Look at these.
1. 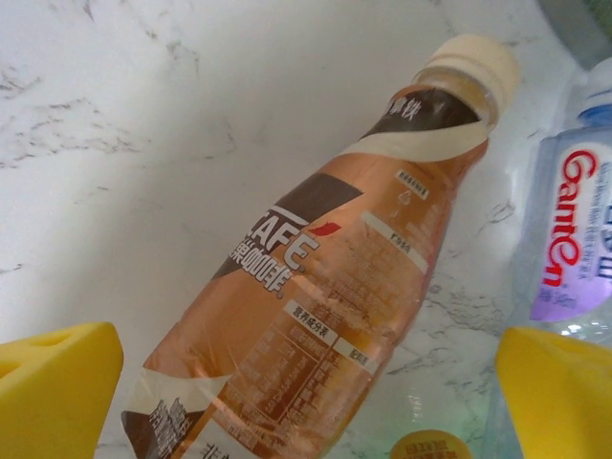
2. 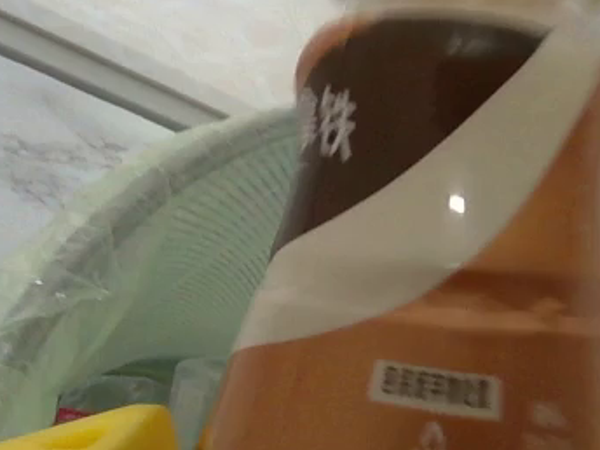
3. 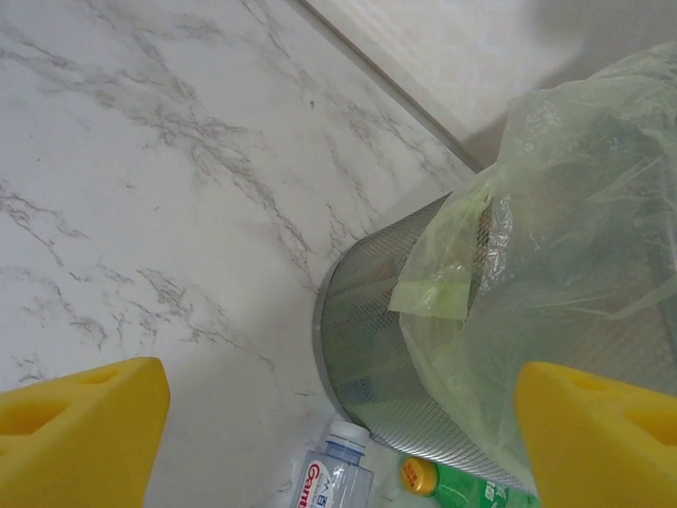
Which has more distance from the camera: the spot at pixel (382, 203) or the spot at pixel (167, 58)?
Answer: As for the spot at pixel (167, 58) and the spot at pixel (382, 203), the farther away is the spot at pixel (382, 203).
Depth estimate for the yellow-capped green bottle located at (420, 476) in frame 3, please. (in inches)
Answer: From the lens, the yellow-capped green bottle located at (420, 476) in frame 3 is about 13.7 in away.
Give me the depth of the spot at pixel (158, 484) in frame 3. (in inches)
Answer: From the lens, the spot at pixel (158, 484) in frame 3 is about 11.1 in away.
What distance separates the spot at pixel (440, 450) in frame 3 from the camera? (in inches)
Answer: The spot at pixel (440, 450) in frame 3 has a depth from the camera of 10.6 in.
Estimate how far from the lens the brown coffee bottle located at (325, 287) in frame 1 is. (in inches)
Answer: The distance from the camera to the brown coffee bottle located at (325, 287) in frame 1 is 3.7 in.
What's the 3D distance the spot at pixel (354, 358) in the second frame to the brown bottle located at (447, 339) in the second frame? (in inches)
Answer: The Euclidean distance from the spot at pixel (354, 358) in the second frame to the brown bottle located at (447, 339) in the second frame measures 0.4 in.
